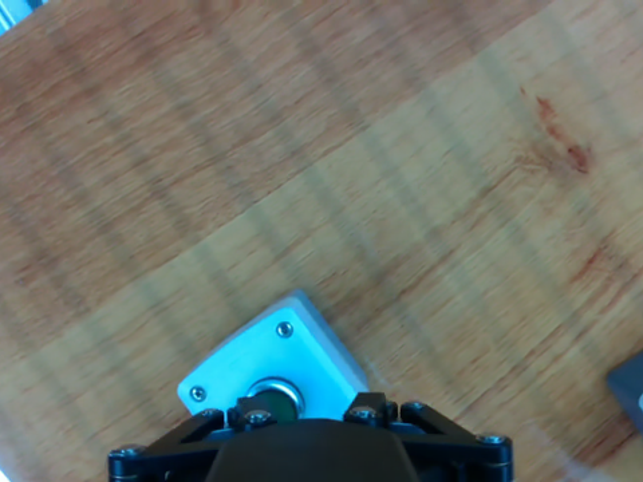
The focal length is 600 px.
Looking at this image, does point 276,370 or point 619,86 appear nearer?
point 276,370

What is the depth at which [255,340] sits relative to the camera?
289mm

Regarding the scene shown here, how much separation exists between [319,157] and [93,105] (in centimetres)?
13.8

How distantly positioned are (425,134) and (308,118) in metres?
0.069

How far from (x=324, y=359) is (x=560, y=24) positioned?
23.3cm

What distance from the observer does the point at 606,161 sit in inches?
13.91

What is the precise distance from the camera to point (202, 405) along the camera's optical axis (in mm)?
292

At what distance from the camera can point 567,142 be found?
1.159ft

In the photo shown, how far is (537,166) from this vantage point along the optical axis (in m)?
0.355

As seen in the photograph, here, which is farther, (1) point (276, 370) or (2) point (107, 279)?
(2) point (107, 279)

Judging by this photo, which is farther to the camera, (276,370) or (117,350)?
(117,350)

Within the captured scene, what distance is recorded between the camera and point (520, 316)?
1.180 feet

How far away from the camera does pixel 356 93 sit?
355mm

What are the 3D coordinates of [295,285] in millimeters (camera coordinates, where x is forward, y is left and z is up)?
(363, 16, -27)

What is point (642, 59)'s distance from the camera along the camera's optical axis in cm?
34.9

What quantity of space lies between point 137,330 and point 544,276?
246 millimetres

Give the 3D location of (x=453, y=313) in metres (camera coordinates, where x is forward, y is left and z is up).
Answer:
(0.361, -0.079, -0.044)

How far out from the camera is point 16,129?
0.362 meters

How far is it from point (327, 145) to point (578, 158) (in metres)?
0.145

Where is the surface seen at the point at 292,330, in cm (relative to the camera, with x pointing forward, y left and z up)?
(28.9, 1.4, -4.3)

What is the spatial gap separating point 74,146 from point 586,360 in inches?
12.96
